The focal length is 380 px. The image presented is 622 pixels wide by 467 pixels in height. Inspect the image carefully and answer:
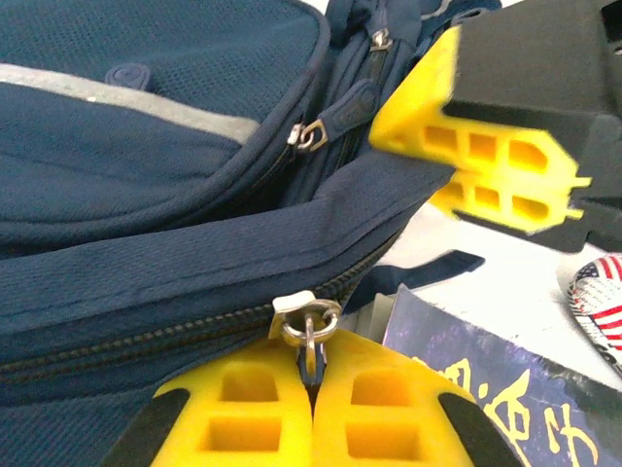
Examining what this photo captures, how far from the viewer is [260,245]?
2.97 inches

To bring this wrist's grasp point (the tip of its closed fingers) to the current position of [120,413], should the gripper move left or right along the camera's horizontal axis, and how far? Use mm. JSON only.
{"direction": "left", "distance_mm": 43}

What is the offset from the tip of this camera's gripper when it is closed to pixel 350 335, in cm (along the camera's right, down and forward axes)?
(0.8, -0.6, -0.8)

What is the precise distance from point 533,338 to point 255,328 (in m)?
0.24

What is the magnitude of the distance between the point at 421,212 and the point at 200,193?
19.3cm

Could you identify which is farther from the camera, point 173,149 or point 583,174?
point 173,149

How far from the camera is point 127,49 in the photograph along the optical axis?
13.8 centimetres

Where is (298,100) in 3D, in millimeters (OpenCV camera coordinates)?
(-4, -45, 130)

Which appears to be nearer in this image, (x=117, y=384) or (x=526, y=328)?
(x=117, y=384)

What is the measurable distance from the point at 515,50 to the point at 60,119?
0.13m

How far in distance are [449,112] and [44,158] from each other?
118 mm

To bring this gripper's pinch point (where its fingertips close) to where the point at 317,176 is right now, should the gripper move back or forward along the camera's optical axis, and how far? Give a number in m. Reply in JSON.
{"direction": "forward", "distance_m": 0.039}

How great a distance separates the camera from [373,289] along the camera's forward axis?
0.729 ft

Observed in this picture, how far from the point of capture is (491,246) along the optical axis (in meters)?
0.28

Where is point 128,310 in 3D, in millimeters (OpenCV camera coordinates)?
(-33, 15, 70)

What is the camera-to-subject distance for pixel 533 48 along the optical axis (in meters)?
0.09

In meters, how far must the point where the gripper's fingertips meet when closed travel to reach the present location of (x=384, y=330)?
0.12

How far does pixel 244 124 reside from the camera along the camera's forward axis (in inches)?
4.82

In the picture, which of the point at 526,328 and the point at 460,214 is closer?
the point at 460,214

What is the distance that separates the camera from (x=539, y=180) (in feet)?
0.31

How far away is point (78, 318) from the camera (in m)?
0.07

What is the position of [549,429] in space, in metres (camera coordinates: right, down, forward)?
(0.128, 0.105, 0.201)

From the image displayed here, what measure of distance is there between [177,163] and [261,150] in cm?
2.6

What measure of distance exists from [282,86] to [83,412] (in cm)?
10.9

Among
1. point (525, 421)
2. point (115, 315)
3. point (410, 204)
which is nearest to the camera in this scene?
point (115, 315)

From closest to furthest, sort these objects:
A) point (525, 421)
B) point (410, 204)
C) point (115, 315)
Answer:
1. point (115, 315)
2. point (410, 204)
3. point (525, 421)

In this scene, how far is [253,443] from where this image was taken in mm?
62
